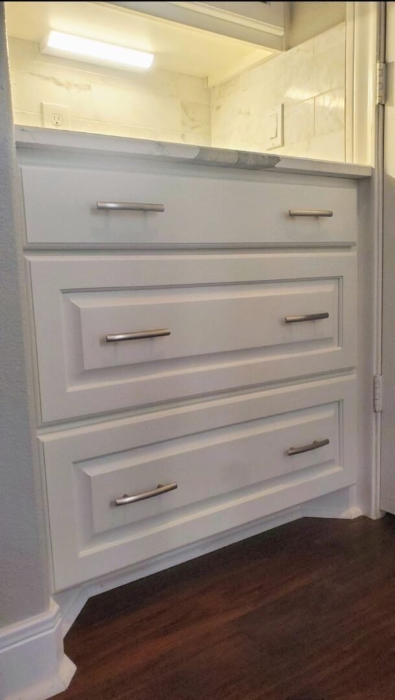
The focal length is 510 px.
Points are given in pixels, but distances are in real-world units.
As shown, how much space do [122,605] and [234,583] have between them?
233 mm

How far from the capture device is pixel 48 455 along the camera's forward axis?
2.79 feet

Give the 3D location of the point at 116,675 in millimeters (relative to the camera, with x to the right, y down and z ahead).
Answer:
(-131, 527, 823)

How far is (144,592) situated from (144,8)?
103 centimetres

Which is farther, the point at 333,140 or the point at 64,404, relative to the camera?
the point at 333,140

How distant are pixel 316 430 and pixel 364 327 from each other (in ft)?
0.93

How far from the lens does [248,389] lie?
110 cm

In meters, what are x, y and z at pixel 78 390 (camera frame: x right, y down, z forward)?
(-0.20, 0.07, 0.87)

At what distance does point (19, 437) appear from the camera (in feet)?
2.50

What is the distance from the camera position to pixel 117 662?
0.85 metres

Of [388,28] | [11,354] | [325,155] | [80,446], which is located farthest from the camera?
[325,155]

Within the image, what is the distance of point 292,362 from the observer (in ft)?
3.75

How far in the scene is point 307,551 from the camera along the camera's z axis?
1176 mm

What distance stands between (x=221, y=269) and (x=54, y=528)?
1.87 feet

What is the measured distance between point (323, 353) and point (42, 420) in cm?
66

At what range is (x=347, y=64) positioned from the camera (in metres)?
1.21

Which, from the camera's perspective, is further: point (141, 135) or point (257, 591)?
point (141, 135)

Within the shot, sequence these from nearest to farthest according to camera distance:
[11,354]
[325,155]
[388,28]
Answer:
[11,354] → [388,28] → [325,155]

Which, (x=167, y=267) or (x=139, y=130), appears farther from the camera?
(x=139, y=130)

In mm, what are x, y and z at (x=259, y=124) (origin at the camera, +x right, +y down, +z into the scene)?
(190, -690, 1555)

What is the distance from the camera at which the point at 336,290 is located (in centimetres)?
121

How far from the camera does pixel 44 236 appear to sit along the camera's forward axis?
2.68 ft

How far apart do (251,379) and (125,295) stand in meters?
0.34
